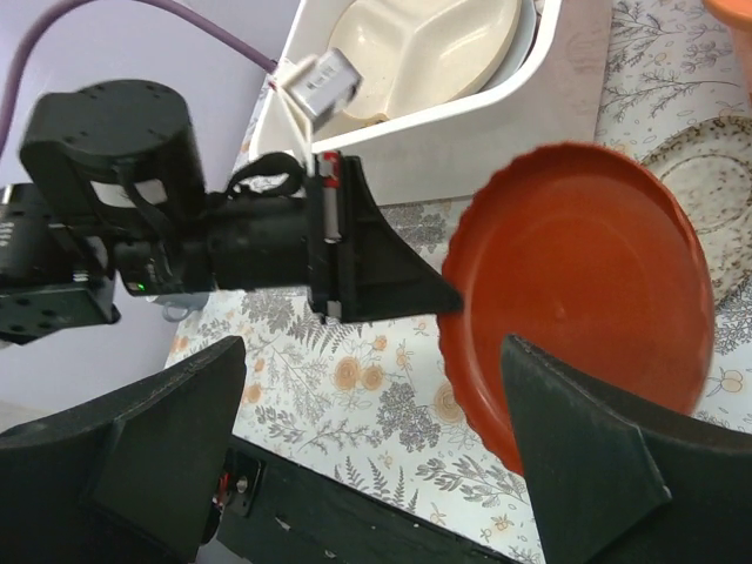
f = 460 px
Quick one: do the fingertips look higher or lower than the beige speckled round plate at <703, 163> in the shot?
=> The fingertips are lower in the shot.
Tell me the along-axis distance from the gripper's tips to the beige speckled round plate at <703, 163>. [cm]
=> Roughly 22.4 cm ahead of the tips.
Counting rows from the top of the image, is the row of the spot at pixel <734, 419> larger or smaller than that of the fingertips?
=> The row number is larger for the spot at pixel <734, 419>.
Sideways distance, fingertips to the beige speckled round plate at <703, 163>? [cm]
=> Just about 25.6 cm to the right.
